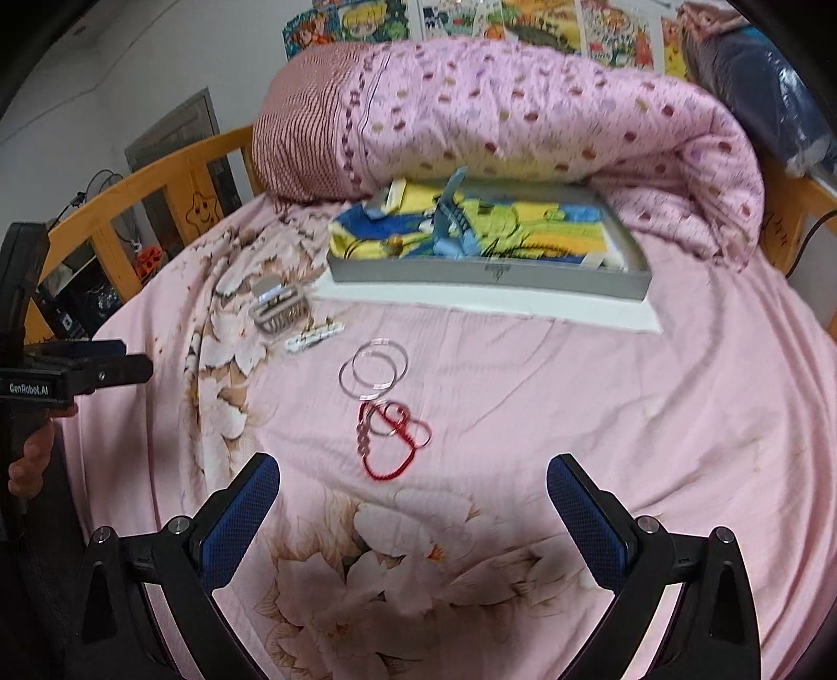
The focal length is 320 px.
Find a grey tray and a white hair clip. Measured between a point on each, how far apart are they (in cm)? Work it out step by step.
Grey tray: pixel (487, 275), depth: about 29.5 cm
White hair clip: pixel (314, 338), depth: about 28.3 cm
Difference in the image plane: about 17.2 cm
Depth difference = 29.5 - 28.3 = 1.2 cm
Distance = sqrt(difference in the image plane^2 + depth difference^2) = sqrt(17.2^2 + 1.2^2) = 17.2 cm
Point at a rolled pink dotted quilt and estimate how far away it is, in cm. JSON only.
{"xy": [497, 115], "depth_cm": 32.1}
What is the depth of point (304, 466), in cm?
19.5
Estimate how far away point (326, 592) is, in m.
0.139
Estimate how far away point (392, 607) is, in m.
0.129
